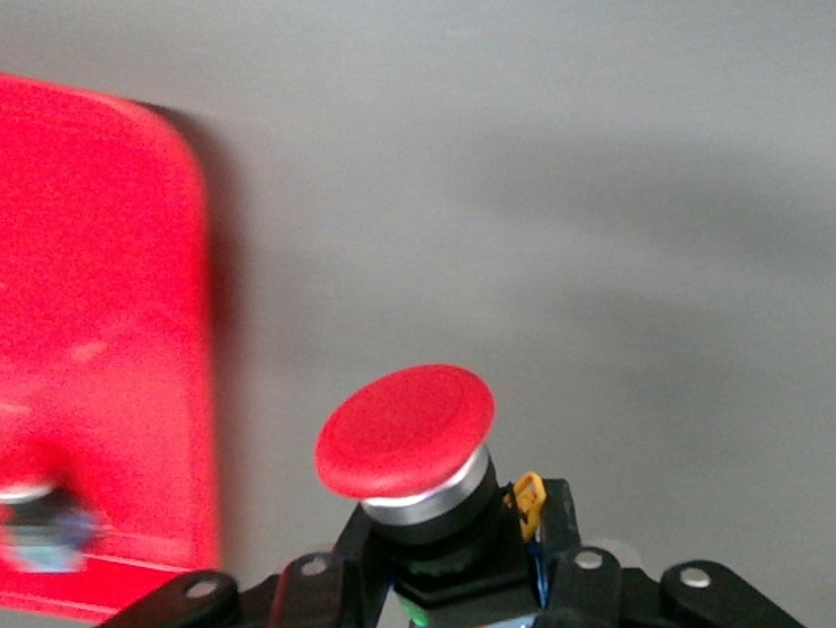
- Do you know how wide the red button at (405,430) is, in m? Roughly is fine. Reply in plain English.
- A gripper closing on the red button at (405,430) needs an opening of about 0.04m.
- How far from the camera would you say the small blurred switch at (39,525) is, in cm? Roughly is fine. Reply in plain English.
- Along the camera's viewing axis, the small blurred switch at (39,525) is 35cm out.
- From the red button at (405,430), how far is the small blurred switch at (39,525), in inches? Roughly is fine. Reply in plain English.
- The vector from the red button at (405,430) to the small blurred switch at (39,525) has a length of 14in.
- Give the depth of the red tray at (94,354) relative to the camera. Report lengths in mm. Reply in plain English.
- In this image, the depth of the red tray at (94,354) is roughly 330mm.
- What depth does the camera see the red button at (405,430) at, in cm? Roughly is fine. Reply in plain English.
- The estimated depth of the red button at (405,430) from the camera is 12cm.
